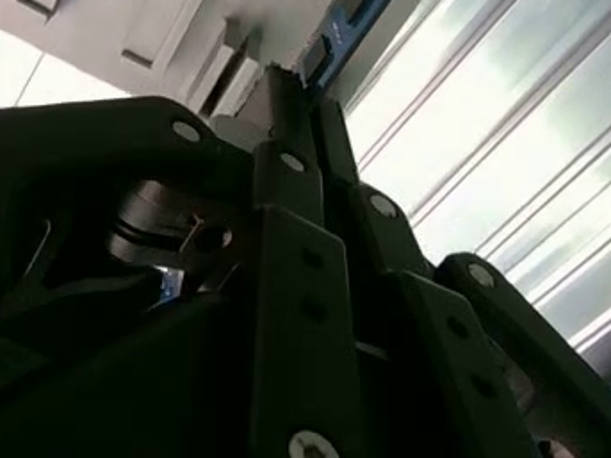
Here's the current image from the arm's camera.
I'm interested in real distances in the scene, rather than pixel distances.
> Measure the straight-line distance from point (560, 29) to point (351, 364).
~23.6 cm
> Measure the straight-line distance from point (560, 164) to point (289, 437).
~27.5 cm
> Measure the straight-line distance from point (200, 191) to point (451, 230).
~24.1 cm
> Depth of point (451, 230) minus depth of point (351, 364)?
~25.2 cm
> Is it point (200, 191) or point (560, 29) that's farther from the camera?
point (560, 29)
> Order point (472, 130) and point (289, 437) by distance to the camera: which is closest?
point (289, 437)
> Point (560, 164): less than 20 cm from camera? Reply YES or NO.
NO
